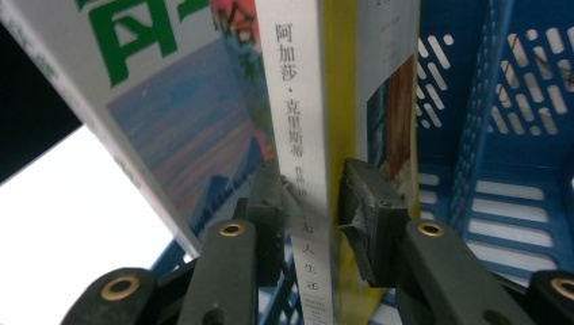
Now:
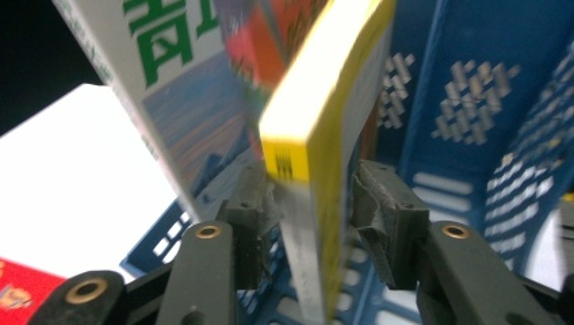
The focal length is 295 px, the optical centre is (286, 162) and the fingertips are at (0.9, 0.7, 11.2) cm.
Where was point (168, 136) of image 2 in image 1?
[152, 154]
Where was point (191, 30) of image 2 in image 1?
[171, 9]
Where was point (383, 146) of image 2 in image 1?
[425, 152]
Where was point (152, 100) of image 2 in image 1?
[122, 105]
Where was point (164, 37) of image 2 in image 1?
[132, 16]
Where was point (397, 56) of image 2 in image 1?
[430, 38]
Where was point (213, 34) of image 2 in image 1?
[202, 16]
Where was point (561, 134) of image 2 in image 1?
out of view
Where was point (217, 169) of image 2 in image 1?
[223, 196]
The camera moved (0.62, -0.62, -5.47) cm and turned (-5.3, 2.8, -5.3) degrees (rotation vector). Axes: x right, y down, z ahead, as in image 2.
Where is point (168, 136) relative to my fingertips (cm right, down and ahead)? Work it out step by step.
Match in image 1: (152, 154)
Lens distortion: small
Without the rotation = (152, 154) rotated by (5.3, -2.8, 5.3) degrees = (136, 113)
Parallax in x = 136 − 168 = -32 px
Pixels from centre = 136 − 286 = -150 px
Depth = (focal length × move right − pixels from centre × move ahead) ÷ parallax = (295 × 0.62 − (-150) × (-5.47)) ÷ (-32) = (182.9 − 820.5) ÷ (-32) = -637.6 ÷ (-32) = 19.9 cm
Right of the camera = (x − centre x) × depth ÷ focal length = (168 − 286) × 19.9 ÷ 295 = -8.0 cm
Down from the camera = (y − centre y) × depth ÷ focal length = (136 − 162) × 19.9 ÷ 295 = -1.8 cm
Offset = (right, down, depth) − fingertips = (-8.0, -1.8, 19.9) − (0.9, 0.7, 11.2) = (-8.9, -2.5, 8.7) cm
Would closing now pinch that exact spot? no
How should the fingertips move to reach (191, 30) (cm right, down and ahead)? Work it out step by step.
Match in image 1: (171, 9)
Lens distortion: small
Without the rotation = (171, 9) rotated by (5.3, -2.8, 5.3) degrees = (164, -43)
Parallax in y = -43 − 30 = -73 px
Pixels from centre = -43 − 162 = -205 px
Depth = (focal length × move down − pixels from centre × move ahead) ÷ parallax = (295 × (-0.62) − (-205) × (-5.47)) ÷ (-73) = (-182.9 − 1121.35) ÷ (-73) = -1304.25 ÷ (-73) = 17.9 cm
Right of the camera = (x − centre x) × depth ÷ focal length = (191 − 286) × 17.9 ÷ 295 = -5.8 cm
Down from the camera = (y − centre y) × depth ÷ focal length = (30 − 162) × 17.9 ÷ 295 = -8.0 cm
Offset = (right, down, depth) − fingertips = (-5.8, -8.0, 17.9) − (0.9, 0.7, 11.2) = (-6.7, -8.7, 6.7) cm
Would closing now pinch that exact spot? no
